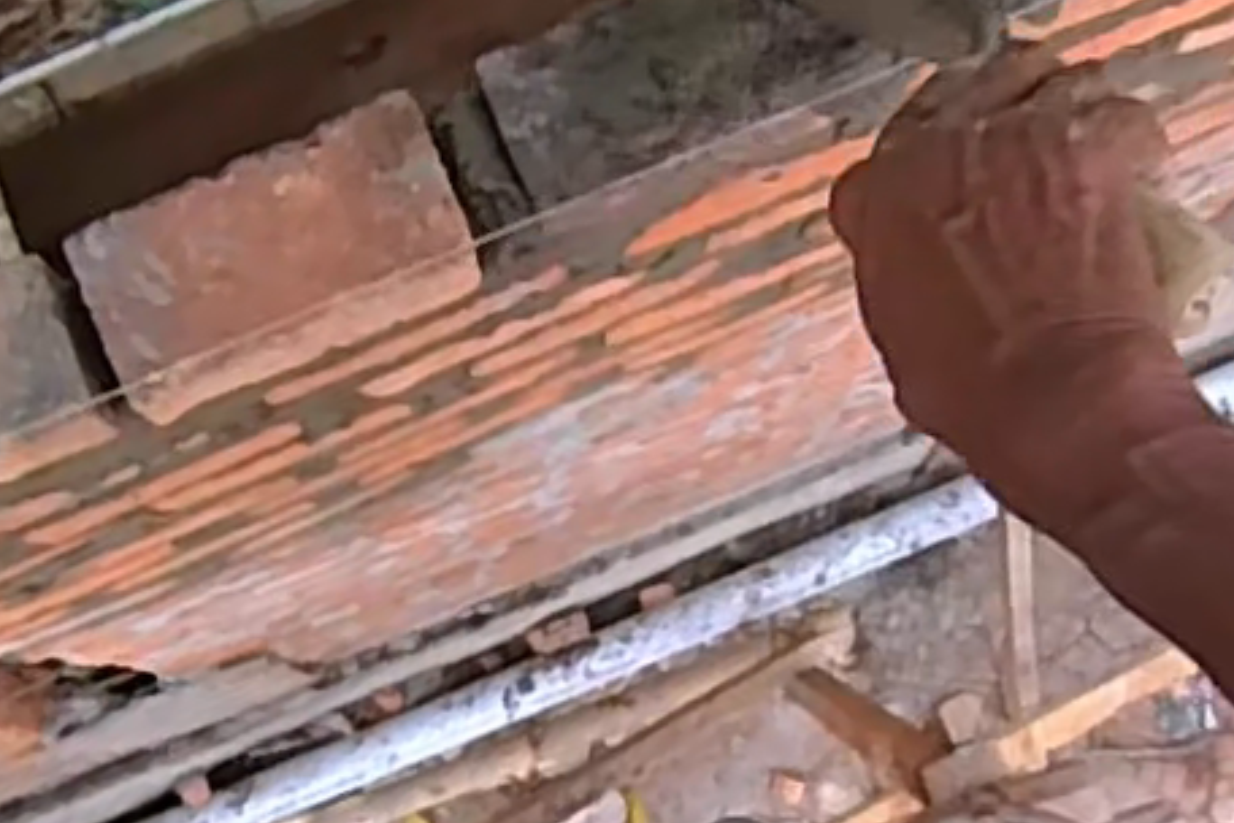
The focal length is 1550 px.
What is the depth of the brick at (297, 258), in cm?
66.1
